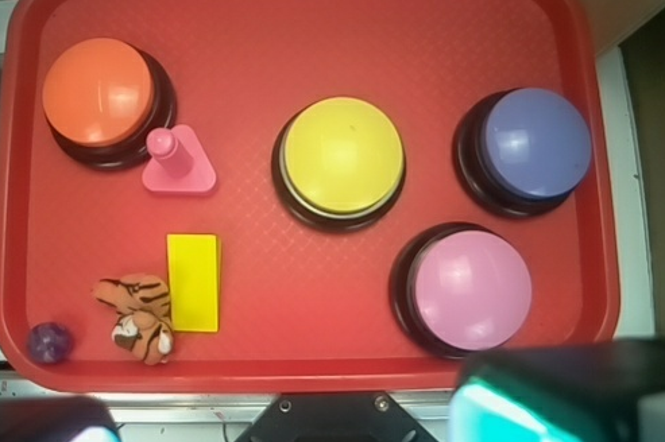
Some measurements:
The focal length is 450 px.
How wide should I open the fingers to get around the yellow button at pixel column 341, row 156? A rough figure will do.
7cm.
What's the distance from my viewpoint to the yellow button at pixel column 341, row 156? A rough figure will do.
26cm.
